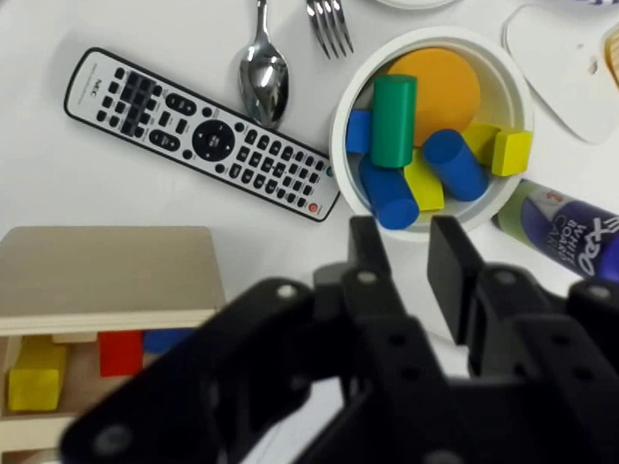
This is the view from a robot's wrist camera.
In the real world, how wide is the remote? 2 inches.
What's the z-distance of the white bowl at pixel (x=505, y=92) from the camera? 16 inches.
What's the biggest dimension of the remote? 8 inches.
